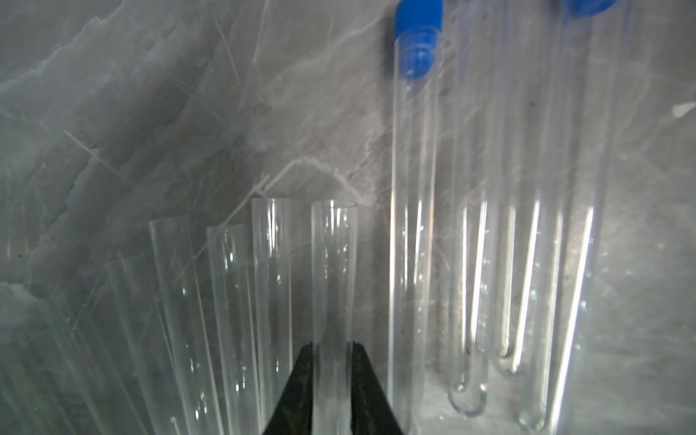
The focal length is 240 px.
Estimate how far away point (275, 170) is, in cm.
10.7
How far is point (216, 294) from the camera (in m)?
0.12
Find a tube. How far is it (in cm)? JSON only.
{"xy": [334, 216], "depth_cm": 10.3}
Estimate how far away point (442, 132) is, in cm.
9.2
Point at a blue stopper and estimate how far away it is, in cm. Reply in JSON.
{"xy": [419, 14], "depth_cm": 7.9}
